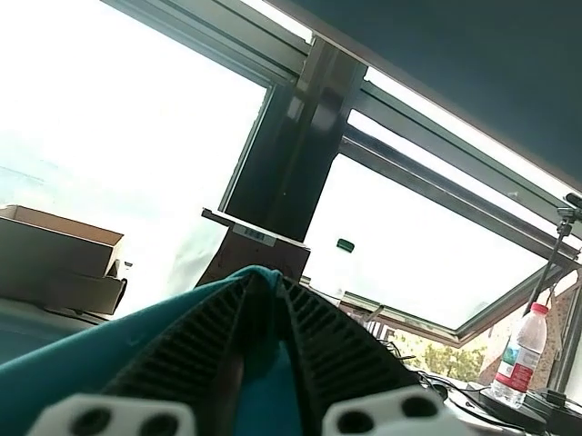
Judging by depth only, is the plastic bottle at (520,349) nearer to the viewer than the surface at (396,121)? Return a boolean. true
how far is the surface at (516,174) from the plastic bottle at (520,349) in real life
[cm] ~55 centimetres
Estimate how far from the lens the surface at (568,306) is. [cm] ~112 centimetres
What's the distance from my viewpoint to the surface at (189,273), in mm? ~614 millimetres
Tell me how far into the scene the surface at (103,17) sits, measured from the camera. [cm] ~79 centimetres
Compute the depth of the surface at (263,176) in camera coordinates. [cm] ~87 centimetres
